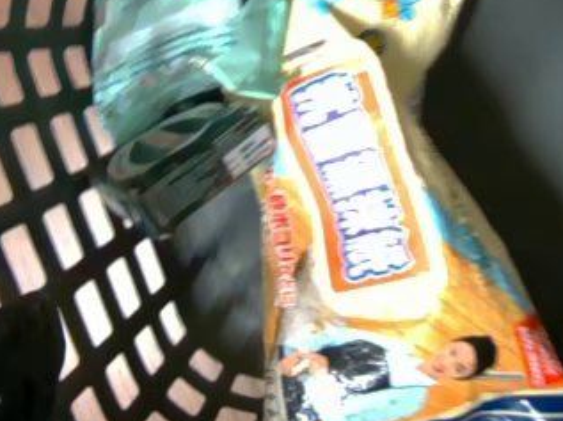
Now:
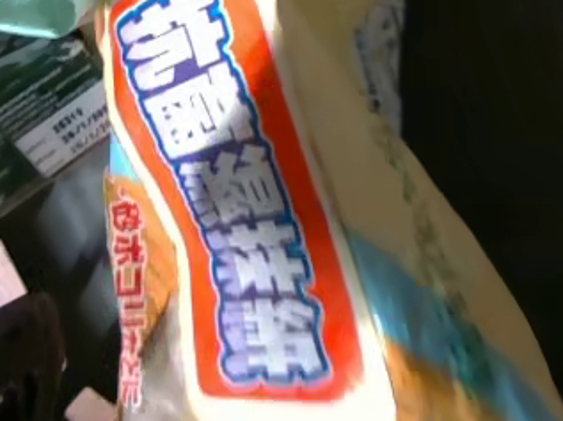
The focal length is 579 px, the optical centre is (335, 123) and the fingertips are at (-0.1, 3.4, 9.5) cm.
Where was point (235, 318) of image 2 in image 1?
[352, 247]
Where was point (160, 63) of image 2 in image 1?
[316, 112]
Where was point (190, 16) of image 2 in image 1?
[336, 89]
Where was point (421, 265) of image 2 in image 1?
[453, 208]
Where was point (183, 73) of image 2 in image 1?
[330, 117]
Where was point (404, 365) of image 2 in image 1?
[450, 253]
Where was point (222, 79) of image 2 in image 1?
[354, 119]
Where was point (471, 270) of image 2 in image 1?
[474, 213]
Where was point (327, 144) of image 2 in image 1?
[411, 149]
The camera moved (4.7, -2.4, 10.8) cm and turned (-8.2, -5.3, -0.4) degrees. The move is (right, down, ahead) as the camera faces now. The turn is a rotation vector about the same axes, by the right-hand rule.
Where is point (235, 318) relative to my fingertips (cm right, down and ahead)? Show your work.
Same point in image 1: (352, 247)
Lens distortion: small
With the camera's turn undone = (352, 247) rotated by (8.2, 5.3, 0.4) degrees = (405, 163)
Disparity in x = 405 - 235 = 170 px
Pixels from centre = 405 - 335 = 70 px
Depth = (focal length * move right - pixels from centre * move ahead) / disparity = (579 * 4.7 - 70 * 10.8) / 170 = (2721.3 - 756) / 170 = 1965.3 / 170 = 11.6 cm
Right of the camera = (x - centre x) * depth / focal length = (235 - 335) * 11.6 / 579 = -2.0 cm
Down from the camera = (y - centre y) * depth / focal length = (318 - 123) * 11.6 / 579 = 3.9 cm
Offset = (right, down, depth) - fingertips = (-2.0, 3.9, 11.6) - (-0.1, 3.4, 9.5) = (-1.9, 0.5, 2.1) cm
Is that point where the fingertips would close? no
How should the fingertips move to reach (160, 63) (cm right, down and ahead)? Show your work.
Same point in image 1: (316, 112)
Lens distortion: small
With the camera's turn undone = (316, 112) rotated by (8.2, 5.3, 0.4) degrees = (370, 28)
Disparity in x = 370 - 160 = 210 px
Pixels from centre = 370 - 335 = 35 px
Depth = (focal length * move right - pixels from centre * move ahead) / disparity = (579 * 4.7 - 35 * 10.8) / 210 = (2721.3 - 378) / 210 = 2343.3 / 210 = 11.2 cm
Right of the camera = (x - centre x) * depth / focal length = (160 - 335) * 11.2 / 579 = -3.4 cm
Down from the camera = (y - centre y) * depth / focal length = (63 - 123) * 11.2 / 579 = -1.2 cm
Offset = (right, down, depth) - fingertips = (-3.4, -1.2, 11.2) - (-0.1, 3.4, 9.5) = (-3.3, -4.6, 1.7) cm
Is that point where the fingertips would close? no
